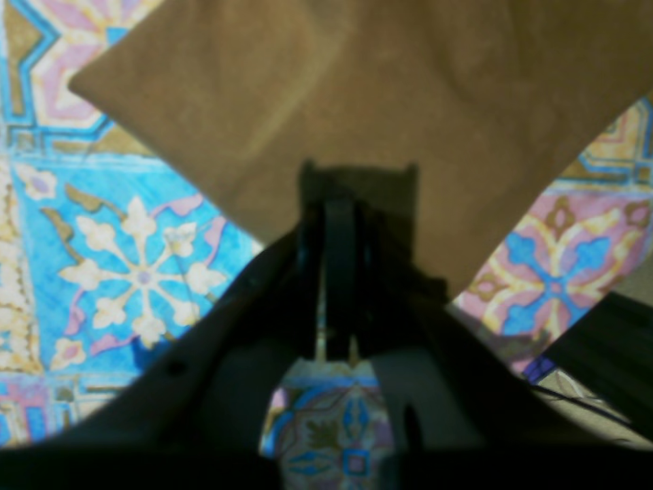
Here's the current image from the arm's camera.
1. Tell which is farther away: pixel (602, 363) or pixel (137, 112).
Pixel (602, 363), it's more distant.
2. how far away is pixel (591, 180) from the camera in this shot
Close to 160 millimetres.
3. For this image, determine the depth of pixel (586, 96).
Somewhere near 152 millimetres.
4. For this image, determine the depth of pixel (397, 221).
The camera is 153 millimetres from pixel (397, 221).
5. the depth at pixel (176, 173)?
It's 152 millimetres away.
6. please estimate depth for pixel (152, 311)
161 millimetres.
